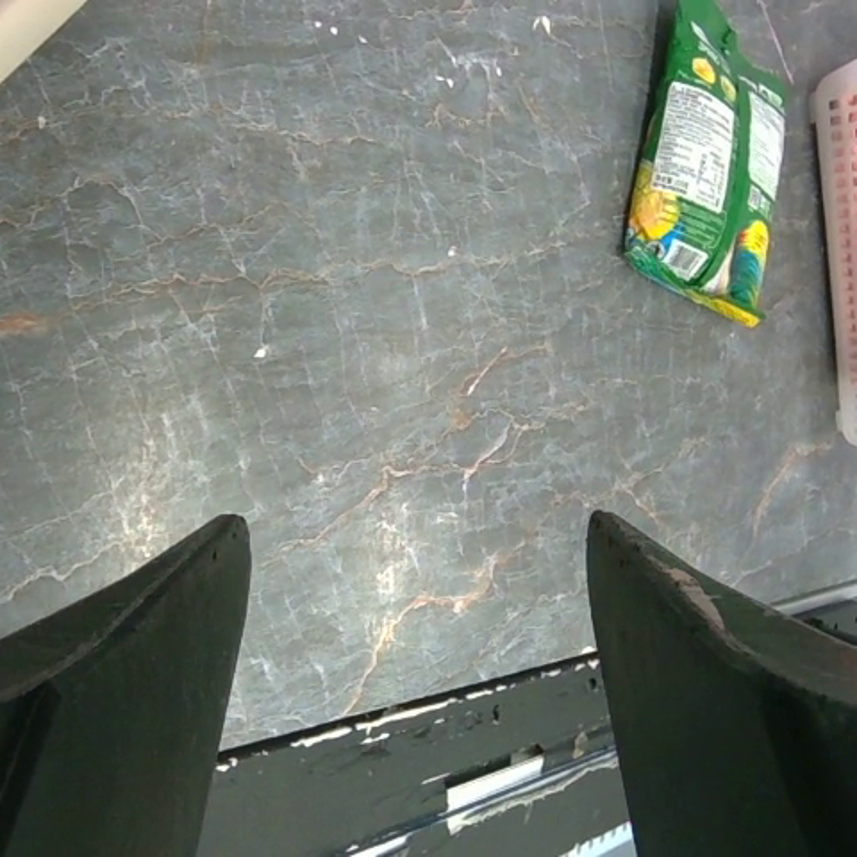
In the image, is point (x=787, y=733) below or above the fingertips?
Point (x=787, y=733) appears below the fingertips in the image.

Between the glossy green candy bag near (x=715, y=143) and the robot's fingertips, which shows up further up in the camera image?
In the camera image, the glossy green candy bag near (x=715, y=143) appears further up.

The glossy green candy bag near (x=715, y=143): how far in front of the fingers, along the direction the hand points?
For the fingertips to be even with the glossy green candy bag near (x=715, y=143), the arm must advance 12.1 inches.

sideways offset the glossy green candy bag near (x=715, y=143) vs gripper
The sideways correction needed to align the end effector with the glossy green candy bag near (x=715, y=143) is 6.4 inches right.

